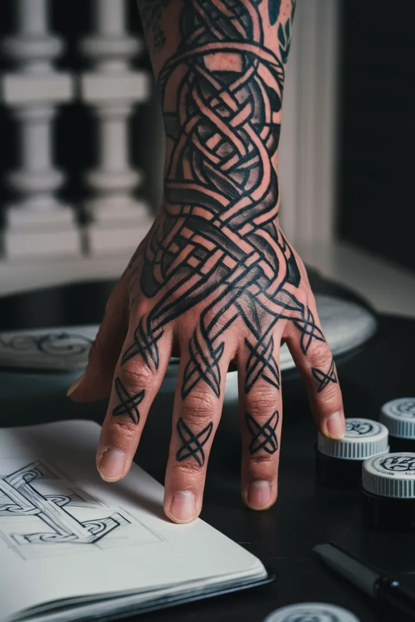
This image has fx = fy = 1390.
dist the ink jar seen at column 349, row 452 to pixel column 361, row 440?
Somewhere around 0.4 in.

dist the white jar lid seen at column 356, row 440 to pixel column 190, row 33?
Somewhere around 8.8 in.

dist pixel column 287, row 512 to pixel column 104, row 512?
Somewhere around 3.4 in.

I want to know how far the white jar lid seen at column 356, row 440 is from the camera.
Estimated at 26.8 in.

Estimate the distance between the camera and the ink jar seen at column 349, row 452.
About 26.7 in.

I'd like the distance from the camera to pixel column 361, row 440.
I'd estimate 26.8 in.

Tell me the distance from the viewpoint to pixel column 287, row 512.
It's 25.7 in away.

